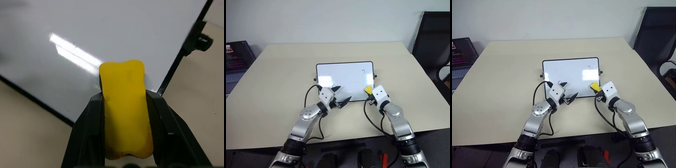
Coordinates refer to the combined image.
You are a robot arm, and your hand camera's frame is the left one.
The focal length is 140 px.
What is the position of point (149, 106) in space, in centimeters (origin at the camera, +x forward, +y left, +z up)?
(8.6, -2.4, -1.4)

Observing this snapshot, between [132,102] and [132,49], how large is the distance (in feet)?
0.17

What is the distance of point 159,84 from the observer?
0.378 ft

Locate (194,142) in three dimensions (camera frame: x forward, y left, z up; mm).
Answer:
(60, -37, -26)

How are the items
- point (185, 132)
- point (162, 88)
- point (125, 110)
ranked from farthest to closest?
point (162, 88)
point (125, 110)
point (185, 132)

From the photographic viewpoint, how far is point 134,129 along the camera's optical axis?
0.08m

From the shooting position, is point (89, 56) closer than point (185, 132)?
No

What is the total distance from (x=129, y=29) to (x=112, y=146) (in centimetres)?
9.8

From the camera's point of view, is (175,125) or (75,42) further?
(75,42)

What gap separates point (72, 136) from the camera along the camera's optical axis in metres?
0.06

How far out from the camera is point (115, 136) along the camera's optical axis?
0.08 m

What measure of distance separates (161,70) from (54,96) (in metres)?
0.09

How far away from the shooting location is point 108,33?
0.12 m

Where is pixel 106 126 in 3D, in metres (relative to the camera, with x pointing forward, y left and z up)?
(0.085, 0.002, -0.026)

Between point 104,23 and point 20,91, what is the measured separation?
0.09m

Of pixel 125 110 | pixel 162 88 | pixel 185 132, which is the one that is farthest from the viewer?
pixel 162 88

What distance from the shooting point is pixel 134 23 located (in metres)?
0.13

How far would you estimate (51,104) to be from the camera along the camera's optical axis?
10.7 cm

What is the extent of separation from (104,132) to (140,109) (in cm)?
2.6

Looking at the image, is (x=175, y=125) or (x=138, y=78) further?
(x=138, y=78)

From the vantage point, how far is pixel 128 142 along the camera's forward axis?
0.08 m

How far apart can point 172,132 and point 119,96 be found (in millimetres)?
40

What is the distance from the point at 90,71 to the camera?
0.381 ft
